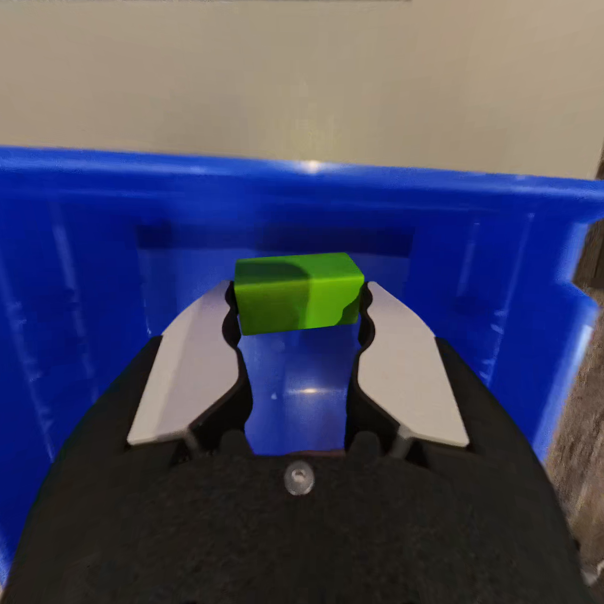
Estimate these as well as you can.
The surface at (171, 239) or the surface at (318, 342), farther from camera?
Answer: surface at (318, 342)
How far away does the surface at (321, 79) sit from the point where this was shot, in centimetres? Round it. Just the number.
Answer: 15
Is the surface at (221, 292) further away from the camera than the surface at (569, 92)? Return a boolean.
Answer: false
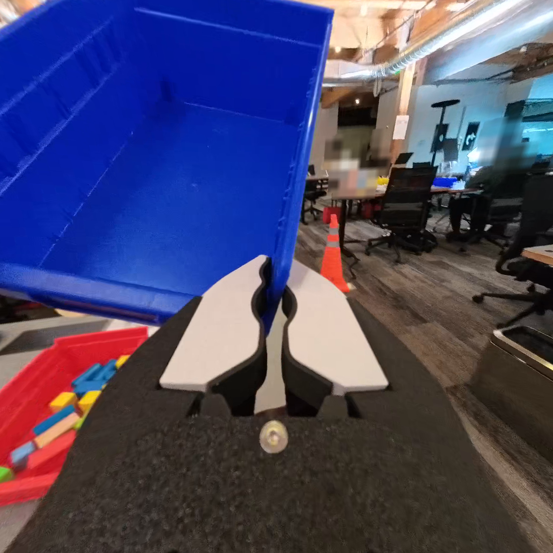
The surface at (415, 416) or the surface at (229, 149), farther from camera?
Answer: surface at (229, 149)
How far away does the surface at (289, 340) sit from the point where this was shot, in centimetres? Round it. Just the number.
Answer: 8
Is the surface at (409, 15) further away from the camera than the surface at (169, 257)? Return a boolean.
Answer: true
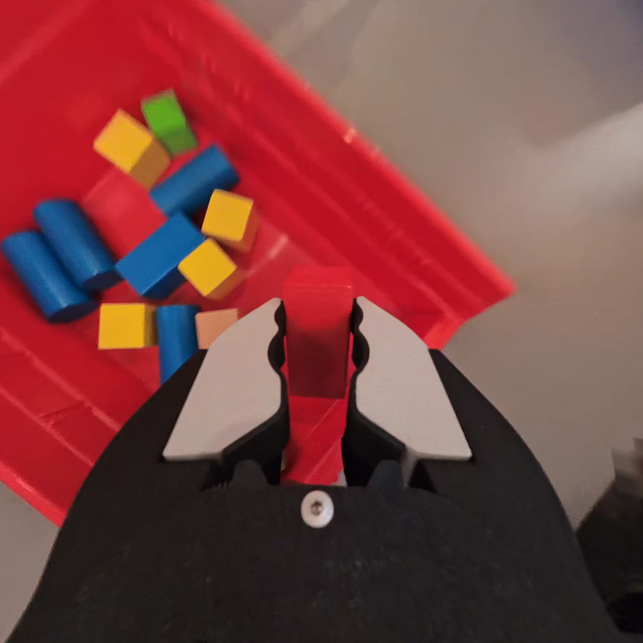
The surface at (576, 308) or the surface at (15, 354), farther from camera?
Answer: surface at (576, 308)
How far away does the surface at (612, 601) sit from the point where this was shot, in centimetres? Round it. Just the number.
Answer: 30
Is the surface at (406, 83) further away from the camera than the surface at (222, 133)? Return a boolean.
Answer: true
